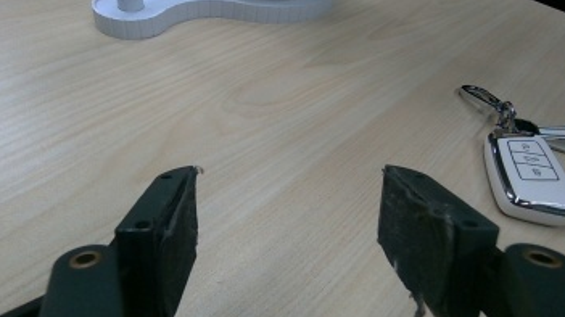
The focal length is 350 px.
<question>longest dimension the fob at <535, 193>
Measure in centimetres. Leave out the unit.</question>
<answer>6.5</answer>
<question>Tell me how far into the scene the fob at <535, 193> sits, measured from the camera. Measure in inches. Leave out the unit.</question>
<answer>7.4</answer>
